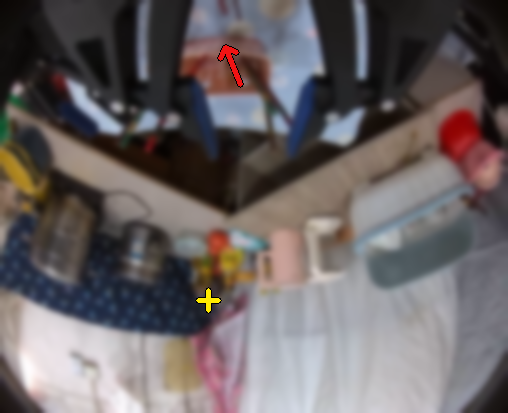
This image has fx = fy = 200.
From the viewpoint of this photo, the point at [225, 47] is 8.1 inches away.
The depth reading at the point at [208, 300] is 46.2 inches.
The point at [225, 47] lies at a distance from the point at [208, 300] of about 51.7 inches.
